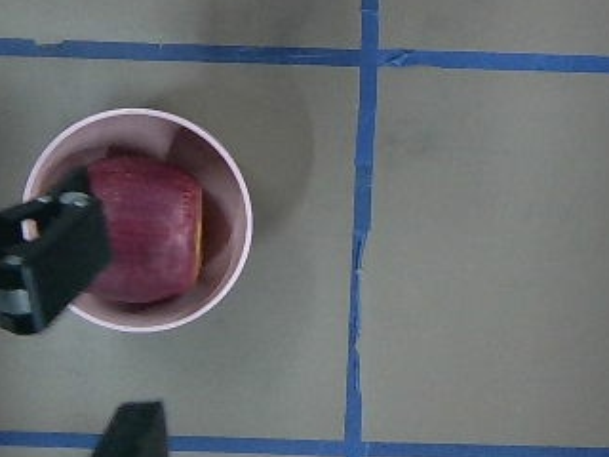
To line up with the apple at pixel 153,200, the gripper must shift left.
